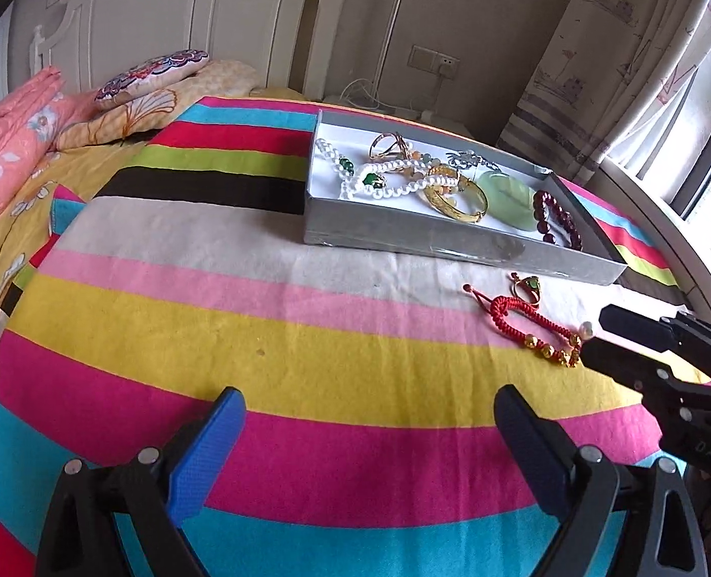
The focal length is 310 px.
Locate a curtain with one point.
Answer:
[625, 72]

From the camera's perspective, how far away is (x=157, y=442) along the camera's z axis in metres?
0.10

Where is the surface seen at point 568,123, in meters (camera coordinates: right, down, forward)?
(0.599, -0.486, 0.650)

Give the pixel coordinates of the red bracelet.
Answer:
(529, 319)

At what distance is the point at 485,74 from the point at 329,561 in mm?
1270

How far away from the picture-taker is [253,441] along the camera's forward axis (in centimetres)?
10.8

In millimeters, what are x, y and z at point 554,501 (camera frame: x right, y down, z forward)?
(52, 56, 56)

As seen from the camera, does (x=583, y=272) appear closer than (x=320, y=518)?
No

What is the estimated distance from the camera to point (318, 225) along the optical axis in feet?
0.57

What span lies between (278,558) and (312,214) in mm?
162

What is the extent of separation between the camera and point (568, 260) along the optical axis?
0.20m

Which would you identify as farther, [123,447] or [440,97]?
[440,97]

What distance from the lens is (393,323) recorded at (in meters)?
0.16

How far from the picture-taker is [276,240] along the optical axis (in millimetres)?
183

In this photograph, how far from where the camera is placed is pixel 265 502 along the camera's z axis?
0.305ft

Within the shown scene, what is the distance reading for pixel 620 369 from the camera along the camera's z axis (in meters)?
0.11

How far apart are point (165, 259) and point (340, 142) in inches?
7.94

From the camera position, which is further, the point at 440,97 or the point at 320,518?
the point at 440,97

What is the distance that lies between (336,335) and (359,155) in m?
0.19
